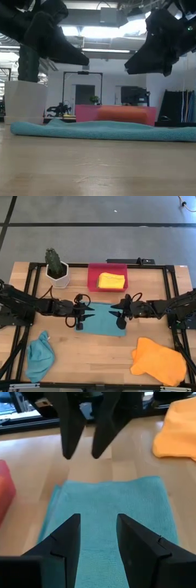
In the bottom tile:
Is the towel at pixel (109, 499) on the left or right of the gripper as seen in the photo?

right

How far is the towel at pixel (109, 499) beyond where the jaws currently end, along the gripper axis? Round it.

0.19 m

